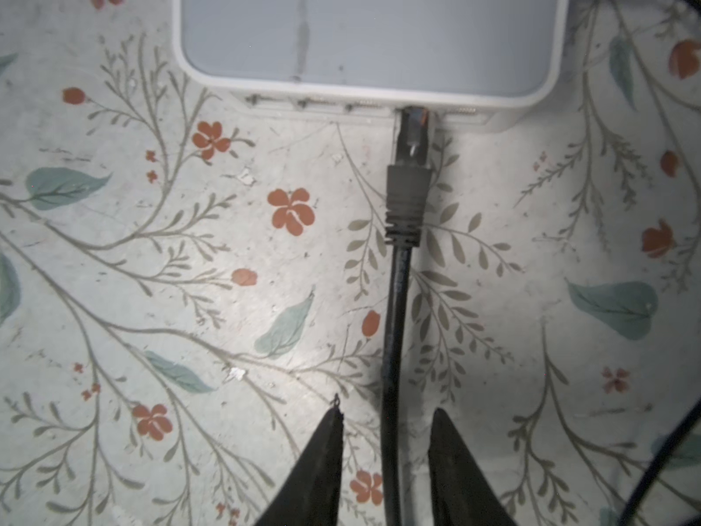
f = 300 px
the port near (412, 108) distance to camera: 8.4 cm
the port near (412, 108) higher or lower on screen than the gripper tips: higher
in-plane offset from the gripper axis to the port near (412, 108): 0.8 cm right, 8.5 cm up
